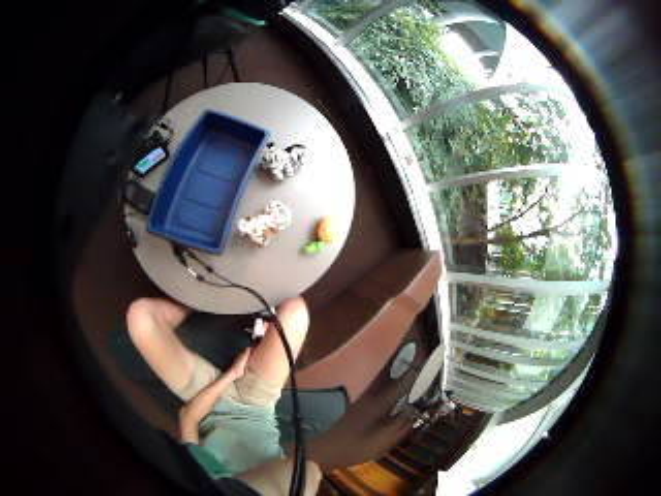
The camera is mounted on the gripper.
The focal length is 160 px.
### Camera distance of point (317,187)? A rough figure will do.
Close to 58 cm.

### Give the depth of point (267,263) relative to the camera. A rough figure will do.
48 cm or so.

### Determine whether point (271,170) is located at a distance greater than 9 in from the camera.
yes

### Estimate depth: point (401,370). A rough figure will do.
Somewhere near 145 cm.

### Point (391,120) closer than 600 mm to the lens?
no

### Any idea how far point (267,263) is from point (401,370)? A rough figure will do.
Roughly 212 cm in a straight line.

